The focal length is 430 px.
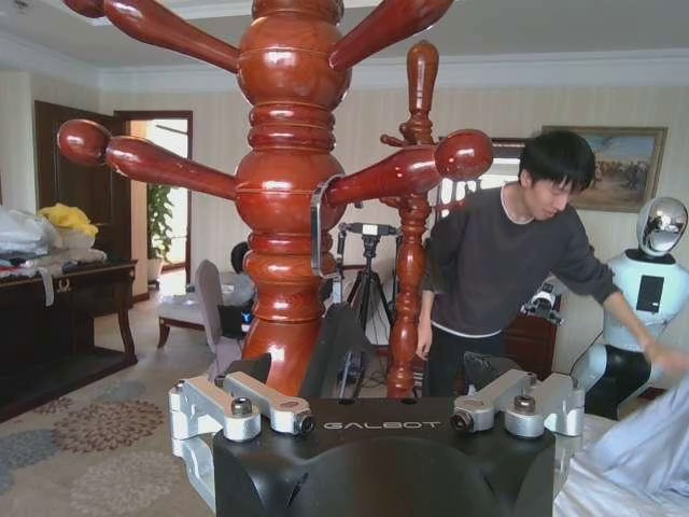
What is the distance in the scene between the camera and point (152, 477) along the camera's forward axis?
1.999 metres

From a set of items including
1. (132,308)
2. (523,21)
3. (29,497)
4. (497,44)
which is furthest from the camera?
(132,308)

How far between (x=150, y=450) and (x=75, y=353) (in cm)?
145.3

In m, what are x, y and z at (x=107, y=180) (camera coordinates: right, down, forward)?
(-2.412, -0.844, 4.229)

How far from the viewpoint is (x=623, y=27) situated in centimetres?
262.3

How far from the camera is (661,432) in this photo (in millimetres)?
1220

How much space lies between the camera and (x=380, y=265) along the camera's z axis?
327.2 centimetres

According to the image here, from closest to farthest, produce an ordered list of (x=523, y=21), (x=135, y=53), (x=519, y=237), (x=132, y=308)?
(x=519, y=237), (x=523, y=21), (x=135, y=53), (x=132, y=308)

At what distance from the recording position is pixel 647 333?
158.4 centimetres

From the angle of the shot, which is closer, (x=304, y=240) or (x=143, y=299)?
(x=304, y=240)

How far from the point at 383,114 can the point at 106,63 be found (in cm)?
274.8

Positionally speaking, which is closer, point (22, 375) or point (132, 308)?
point (22, 375)

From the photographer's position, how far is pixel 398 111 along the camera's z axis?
3525mm

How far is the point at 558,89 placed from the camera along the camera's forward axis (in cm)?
316.5

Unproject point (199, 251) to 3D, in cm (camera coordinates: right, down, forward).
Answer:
(-146.5, -12.8, 421.0)

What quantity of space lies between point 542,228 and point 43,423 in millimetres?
2751

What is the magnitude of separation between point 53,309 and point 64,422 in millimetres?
897

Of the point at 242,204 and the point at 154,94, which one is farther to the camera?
the point at 154,94

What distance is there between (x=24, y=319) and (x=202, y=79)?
2.574 m

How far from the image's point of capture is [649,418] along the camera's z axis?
121.5 centimetres

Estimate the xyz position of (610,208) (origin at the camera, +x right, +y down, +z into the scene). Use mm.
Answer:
(1974, -419, 3148)

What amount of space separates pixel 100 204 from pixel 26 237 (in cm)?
192.1

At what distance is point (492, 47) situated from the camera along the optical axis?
3.068 meters
